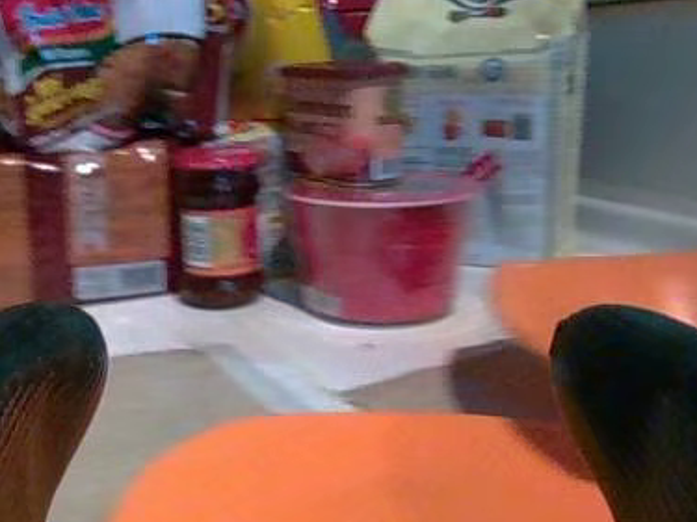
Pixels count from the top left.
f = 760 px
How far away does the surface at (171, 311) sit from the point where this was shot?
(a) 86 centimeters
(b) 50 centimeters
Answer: b
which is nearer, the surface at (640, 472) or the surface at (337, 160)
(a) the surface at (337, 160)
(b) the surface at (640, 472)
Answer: b
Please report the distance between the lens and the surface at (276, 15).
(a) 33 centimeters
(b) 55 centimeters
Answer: b
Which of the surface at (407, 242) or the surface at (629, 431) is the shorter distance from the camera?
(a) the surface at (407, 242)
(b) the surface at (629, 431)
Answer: b
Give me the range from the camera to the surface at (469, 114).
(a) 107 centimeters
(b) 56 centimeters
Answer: b
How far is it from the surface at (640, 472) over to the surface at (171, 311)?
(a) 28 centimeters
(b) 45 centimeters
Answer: b
